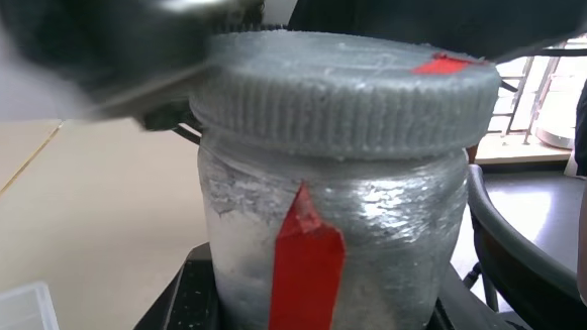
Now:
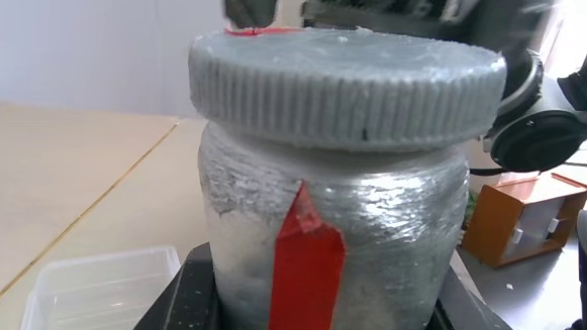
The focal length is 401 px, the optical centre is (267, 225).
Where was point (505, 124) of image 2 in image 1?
hidden
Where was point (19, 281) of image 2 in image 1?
out of view
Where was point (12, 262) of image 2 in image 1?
out of view
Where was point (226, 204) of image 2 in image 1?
on the gripper
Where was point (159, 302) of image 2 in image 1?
on the gripper
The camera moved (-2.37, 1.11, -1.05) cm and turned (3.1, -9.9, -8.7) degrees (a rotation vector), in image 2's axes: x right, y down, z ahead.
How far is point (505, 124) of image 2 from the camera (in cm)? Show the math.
In image 1: hidden, so can't triangulate
Depth ~ 29.5 cm
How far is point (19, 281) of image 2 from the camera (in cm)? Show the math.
In image 1: out of view, so can't triangulate
Depth ~ 31.3 cm
